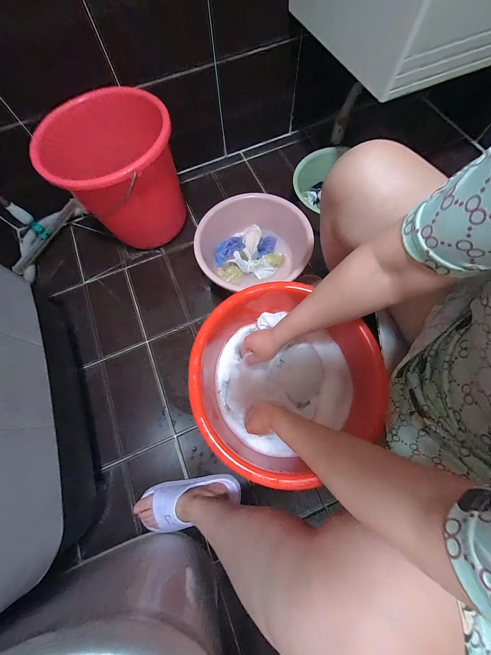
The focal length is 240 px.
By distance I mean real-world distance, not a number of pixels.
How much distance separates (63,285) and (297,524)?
1.084m

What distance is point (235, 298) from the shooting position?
467mm

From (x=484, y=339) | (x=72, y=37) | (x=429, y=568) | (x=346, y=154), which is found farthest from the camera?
(x=72, y=37)

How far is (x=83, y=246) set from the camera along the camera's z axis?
3.102 ft

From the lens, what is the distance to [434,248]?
0.241 m

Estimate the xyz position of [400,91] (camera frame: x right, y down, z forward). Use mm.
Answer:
(360, -545, 547)

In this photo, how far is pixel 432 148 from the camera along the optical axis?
1020 mm

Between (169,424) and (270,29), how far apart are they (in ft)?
4.259

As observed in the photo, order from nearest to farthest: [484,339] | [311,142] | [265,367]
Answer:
[484,339] → [265,367] → [311,142]

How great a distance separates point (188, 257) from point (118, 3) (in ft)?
2.077

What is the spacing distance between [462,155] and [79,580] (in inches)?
73.35

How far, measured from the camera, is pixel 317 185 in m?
0.890

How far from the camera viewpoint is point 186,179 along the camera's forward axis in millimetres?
993

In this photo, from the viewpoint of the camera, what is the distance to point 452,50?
51.0cm

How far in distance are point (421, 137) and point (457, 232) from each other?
1.174m

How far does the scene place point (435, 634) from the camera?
0.204 meters

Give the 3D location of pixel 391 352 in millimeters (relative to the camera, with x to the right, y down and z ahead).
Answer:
(274, 47, 443)

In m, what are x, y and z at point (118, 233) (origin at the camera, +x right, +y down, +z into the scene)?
(-0.435, -0.320, 0.807)

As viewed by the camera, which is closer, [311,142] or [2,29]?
[2,29]

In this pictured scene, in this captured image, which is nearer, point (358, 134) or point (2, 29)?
point (2, 29)

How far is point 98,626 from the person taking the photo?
0.881 feet

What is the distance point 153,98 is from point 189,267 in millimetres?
472

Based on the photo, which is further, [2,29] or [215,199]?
[215,199]
